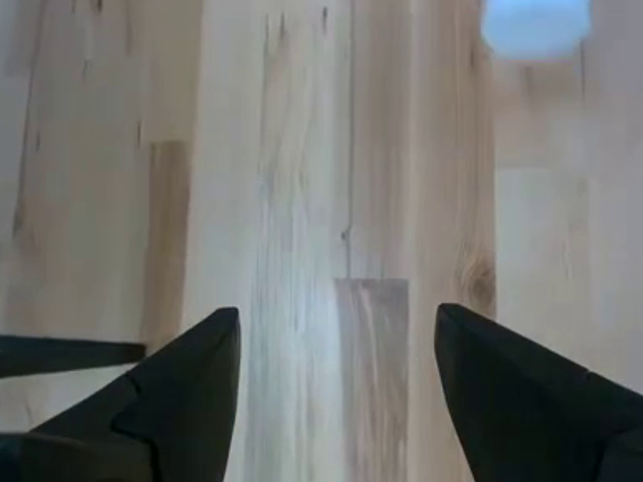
distance camera to the spot at pixel (x=121, y=15) = 14.0 inches
the spot at pixel (x=290, y=148) distance from viewpoint = 12.4 inches
d(the spot at pixel (x=575, y=391), the spot at pixel (x=292, y=164)) = 10.1 inches
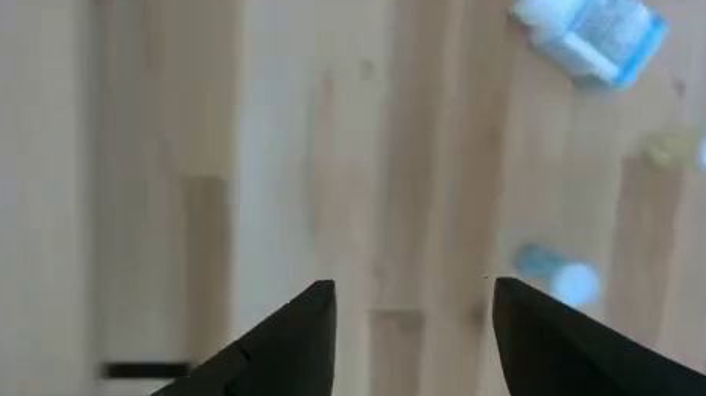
distance camera to the spot at pixel (x=96, y=99) = 12.1 inches
the spot at pixel (x=499, y=203) distance from viewpoint = 13.3 inches
d(the spot at pixel (x=505, y=141), the spot at pixel (x=576, y=259)) = 3.9 inches
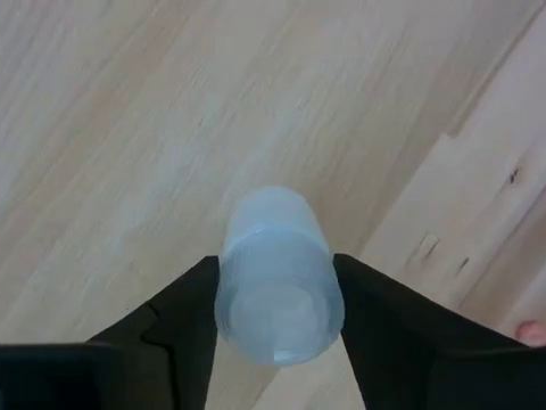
distance camera to the spot at pixel (x=410, y=204) = 11.8 inches
the spot at pixel (x=491, y=204) distance from viewpoint = 11.8 inches
d(the spot at pixel (x=258, y=87), the spot at pixel (x=146, y=198)) = 2.7 inches
